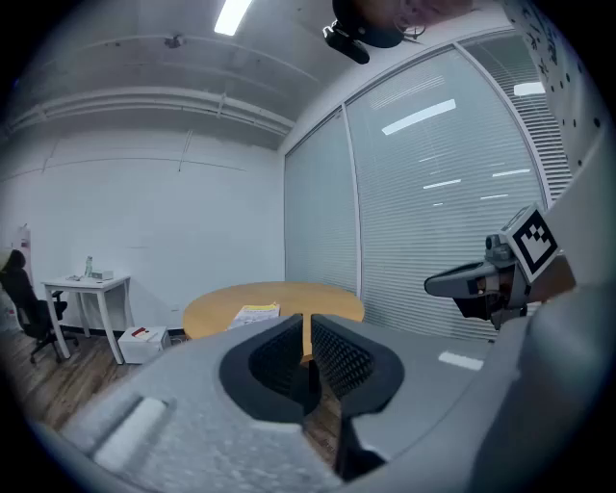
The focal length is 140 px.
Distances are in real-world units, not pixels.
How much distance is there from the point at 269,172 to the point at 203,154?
1.012 meters

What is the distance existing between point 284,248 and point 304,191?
0.779 m

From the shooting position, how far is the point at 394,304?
2.535 ft

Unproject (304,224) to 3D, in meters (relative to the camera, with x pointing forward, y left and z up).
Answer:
(1.536, 0.030, 0.216)

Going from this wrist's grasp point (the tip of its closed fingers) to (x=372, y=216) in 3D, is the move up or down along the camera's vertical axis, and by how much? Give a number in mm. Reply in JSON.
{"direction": "up", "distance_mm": 248}

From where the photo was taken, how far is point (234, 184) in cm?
180.0

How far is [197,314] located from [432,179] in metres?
1.369

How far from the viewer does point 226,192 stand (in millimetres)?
1736

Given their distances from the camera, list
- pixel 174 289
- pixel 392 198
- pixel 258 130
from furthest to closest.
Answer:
pixel 258 130, pixel 174 289, pixel 392 198

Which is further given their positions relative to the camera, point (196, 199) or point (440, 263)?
point (196, 199)

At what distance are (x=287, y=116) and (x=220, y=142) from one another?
1.027 metres

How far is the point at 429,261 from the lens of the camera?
0.629 meters

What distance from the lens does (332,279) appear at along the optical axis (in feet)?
3.965

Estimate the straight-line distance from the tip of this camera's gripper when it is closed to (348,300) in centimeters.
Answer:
75.2

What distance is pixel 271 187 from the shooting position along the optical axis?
2139 mm

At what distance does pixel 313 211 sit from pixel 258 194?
1.053m

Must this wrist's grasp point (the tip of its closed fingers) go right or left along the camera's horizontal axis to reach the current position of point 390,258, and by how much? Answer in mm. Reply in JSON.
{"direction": "right", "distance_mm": 500}

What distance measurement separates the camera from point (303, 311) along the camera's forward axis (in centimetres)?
65.2

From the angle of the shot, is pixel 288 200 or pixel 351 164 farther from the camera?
pixel 288 200

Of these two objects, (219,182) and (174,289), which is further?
(219,182)

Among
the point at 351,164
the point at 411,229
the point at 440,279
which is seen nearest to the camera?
the point at 440,279

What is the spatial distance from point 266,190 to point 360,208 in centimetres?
158.9

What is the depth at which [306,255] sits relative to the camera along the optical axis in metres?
1.501

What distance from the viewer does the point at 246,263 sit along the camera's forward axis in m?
1.870

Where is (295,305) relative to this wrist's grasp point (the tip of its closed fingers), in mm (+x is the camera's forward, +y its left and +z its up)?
(621, 73, -268)

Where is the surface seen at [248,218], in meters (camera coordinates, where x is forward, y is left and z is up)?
(1.915, 0.813, 0.374)

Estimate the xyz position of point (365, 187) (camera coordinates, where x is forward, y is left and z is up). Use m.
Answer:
(0.960, -0.415, 0.415)
